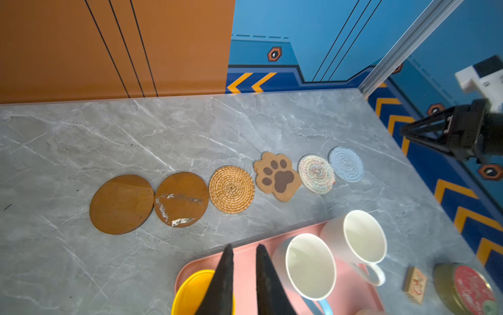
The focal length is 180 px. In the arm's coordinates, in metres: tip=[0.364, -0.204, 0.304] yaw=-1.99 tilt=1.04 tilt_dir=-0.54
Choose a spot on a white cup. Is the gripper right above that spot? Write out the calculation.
White cup: at (353, 235)
Where the gripper would land: (211, 268)
Offset right in the image ≈ 0.275 m
Offset up in the image ≈ 0.050 m
Image right, in the arm's axes = (cos(yaw), sin(yaw)) = (cos(-1.99), sin(-1.99)) = (-0.407, -0.913)
Image up, in the arm's axes = (-sin(yaw), cos(yaw)) = (0.913, -0.407)
Move = offset right × image right + offset up × image up = 0.275 × (-0.407, -0.913) + 0.050 × (0.913, -0.407) = (-0.066, -0.271) m
Target = tip + move = (0.364, -0.204) + (-0.066, -0.271) = (0.298, -0.475) m
Distance to move = √((-0.066)² + (-0.271)²) = 0.279 m
Lined up (within 0.02 m)? 0.279 ≥ 0.02, so no
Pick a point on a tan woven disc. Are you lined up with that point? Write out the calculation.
Tan woven disc: at (231, 183)
Where the gripper would land: (211, 268)
Offset right in the image ≈ 0.030 m
Offset up in the image ≈ 0.159 m
Image right, in the arm's axes = (cos(yaw), sin(yaw)) = (cos(-1.99), sin(-1.99)) = (-0.407, -0.913)
Image up, in the arm's axes = (-sin(yaw), cos(yaw)) = (0.913, -0.407)
Move = offset right × image right + offset up × image up = 0.030 × (-0.407, -0.913) + 0.159 × (0.913, -0.407) = (0.133, -0.092) m
Target = tip + move = (0.364, -0.204) + (0.133, -0.092) = (0.497, -0.296) m
Distance to move = √(0.133² + (-0.092)²) = 0.162 m
Lined up (within 0.02 m)? 0.162 ≥ 0.02, so no
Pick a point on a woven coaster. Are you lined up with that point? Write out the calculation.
Woven coaster: at (315, 168)
Where the gripper would land: (211, 268)
Offset right in the image ≈ 0.257 m
Offset up in the image ≈ 0.213 m
Image right, in the arm's axes = (cos(yaw), sin(yaw)) = (cos(-1.99), sin(-1.99)) = (-0.407, -0.913)
Image up, in the arm's axes = (-sin(yaw), cos(yaw)) = (0.913, -0.407)
Move = offset right × image right + offset up × image up = 0.257 × (-0.407, -0.913) + 0.213 × (0.913, -0.407) = (0.090, -0.321) m
Target = tip + move = (0.364, -0.204) + (0.090, -0.321) = (0.454, -0.525) m
Distance to move = √(0.090² + (-0.321)²) = 0.333 m
Lined up (within 0.02 m)? 0.333 ≥ 0.02, so no
